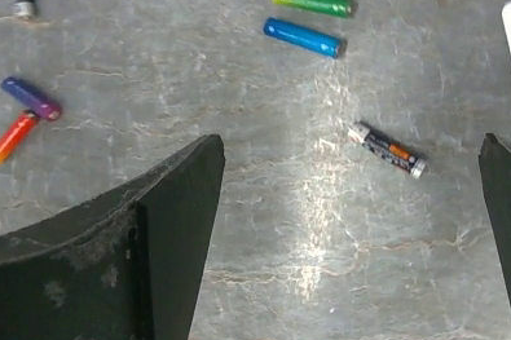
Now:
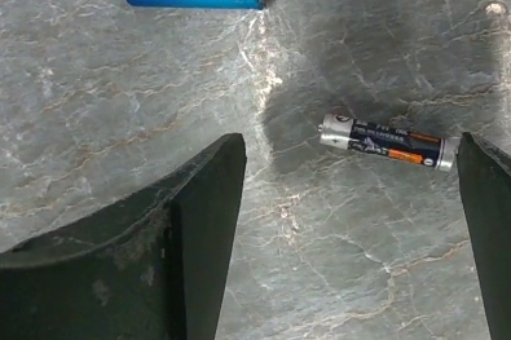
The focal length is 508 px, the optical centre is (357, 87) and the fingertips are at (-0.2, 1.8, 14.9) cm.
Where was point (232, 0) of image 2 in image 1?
[320, 48]
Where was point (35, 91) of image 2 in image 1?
[191, 65]
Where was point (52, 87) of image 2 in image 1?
[201, 66]
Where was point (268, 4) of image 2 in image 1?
[339, 57]
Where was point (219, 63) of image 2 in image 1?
[300, 82]
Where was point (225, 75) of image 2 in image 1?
[301, 90]
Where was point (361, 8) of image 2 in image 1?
[391, 76]
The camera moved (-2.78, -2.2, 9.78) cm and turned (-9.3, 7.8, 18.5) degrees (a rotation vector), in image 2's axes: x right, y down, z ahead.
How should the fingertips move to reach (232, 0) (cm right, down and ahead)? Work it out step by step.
Same point in image 1: (320, 48)
Lens distortion: small
Corrected for the turn = (320, 48) rotated by (9.3, -7.8, -18.5) degrees = (224, -11)
Disparity in y = -11 - 0 = -11 px
Pixels from centre = -11 - 87 = -98 px
Depth = (focal length × move down - pixels from centre × move ahead) / disparity = (508 × (-2.2) - (-98) × 9.78) / (-11) = (-1117.6 - (-958.44)) / (-11) = -159.16 / (-11) = 14.5 cm
Right of the camera = (x - centre x) × depth / focal length = (232 - 357) × 14.5 / 508 = -3.6 cm
Down from the camera = (y - centre y) × depth / focal length = (0 - 87) × 14.5 / 508 = -2.5 cm
From the fingertips = (right, down, depth) - fingertips = (-3.6, -2.5, 14.5) - (-0.2, 1.8, 14.9) = (-3.4, -4.3, -0.4) cm
Between the fingers? no
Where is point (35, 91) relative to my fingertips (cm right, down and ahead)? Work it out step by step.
Same point in image 1: (191, 65)
Lens distortion: small
Corrected for the turn = (191, 65) rotated by (9.3, -7.8, -18.5) degrees = (97, 49)
Disparity in x = 97 - 35 = 62 px
Pixels from centre = 97 - 357 = -260 px
Depth = (focal length × move right - pixels from centre × move ahead) / disparity = (508 × (-2.78) - (-260) × 9.78) / 62 = (-1412.24 - (-2542.8)) / 62 = 1130.56 / 62 = 18.2 cm
Right of the camera ≈ -11.7 cm
Down from the camera ≈ 0.1 cm
From the fingertips = (right, down, depth) - fingertips = (-11.7, 0.1, 18.2) - (-0.2, 1.8, 14.9) = (-11.5, -1.7, 3.3) cm
Between the fingers? no
